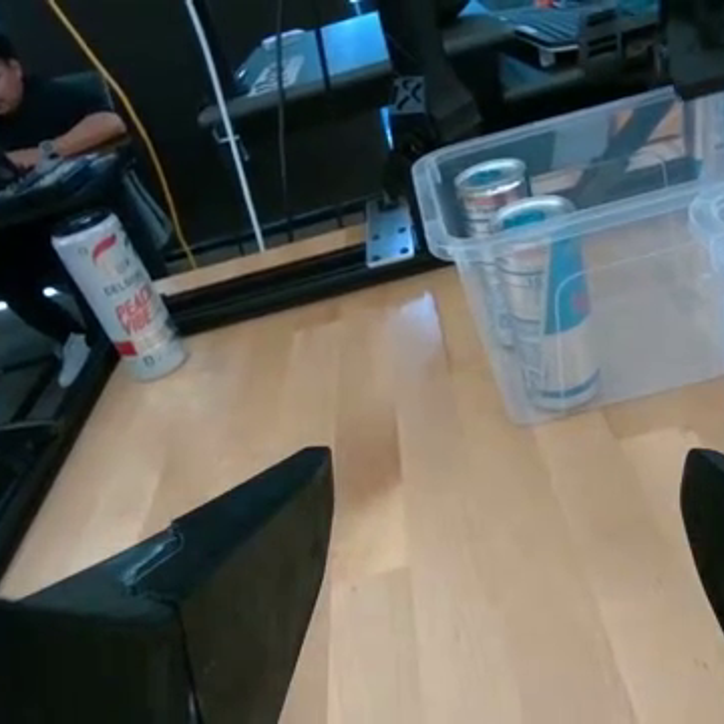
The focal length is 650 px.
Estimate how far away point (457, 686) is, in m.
0.309
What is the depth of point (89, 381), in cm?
62.7
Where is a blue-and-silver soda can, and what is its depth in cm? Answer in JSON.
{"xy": [541, 264], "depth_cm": 37.2}
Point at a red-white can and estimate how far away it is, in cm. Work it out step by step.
Position in the image: (91, 240)
Edges: (76, 217), (167, 373)
Size in pixels = sqrt((167 - 76)**2 + (373 - 217)**2) = 181 px
Actual size ~ 16.0 cm
Distance = focal length * actual size / size in pixels = 650 * 16.0 / 181 = 57.5 cm
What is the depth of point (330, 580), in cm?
38.0
